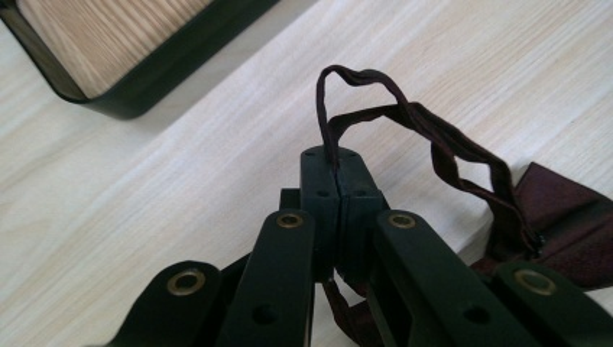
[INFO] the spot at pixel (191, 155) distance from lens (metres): 0.158
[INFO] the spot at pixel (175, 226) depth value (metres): 0.154
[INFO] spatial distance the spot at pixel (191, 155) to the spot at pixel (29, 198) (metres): 0.088
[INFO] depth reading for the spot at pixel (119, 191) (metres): 0.157
